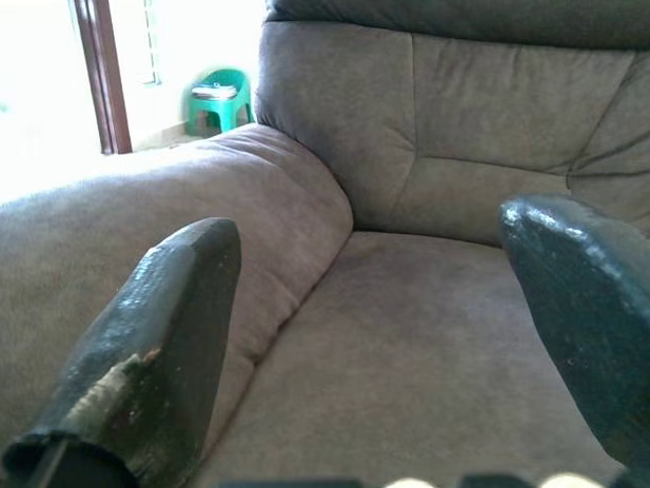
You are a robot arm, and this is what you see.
Input: The spot at pixel (481,125) vs the spot at pixel (162,270): is the first one farther from the camera? Yes or no?
Output: Yes.
Input: Tell me how far into the scene the spot at pixel (486,383) sits, measured from the camera. Give it in inches. Answer in a sentence.
Output: From where the picture was taken, the spot at pixel (486,383) is about 14.0 in away.
Input: Check whether the distance from the camera to the spot at pixel (639,429) is below 1.7 in. Yes or no?
Output: No.
Input: please estimate depth for the spot at pixel (575,284)
Give it in inches. Answer in a sentence.
Output: From the lens, the spot at pixel (575,284) is about 2.9 in away.
Input: Please give distance of the spot at pixel (575,284) from the spot at pixel (639,429). Give it in inches. Answer in a sentence.
Output: Taking depth into account, the spot at pixel (575,284) and the spot at pixel (639,429) are 0.9 in apart.
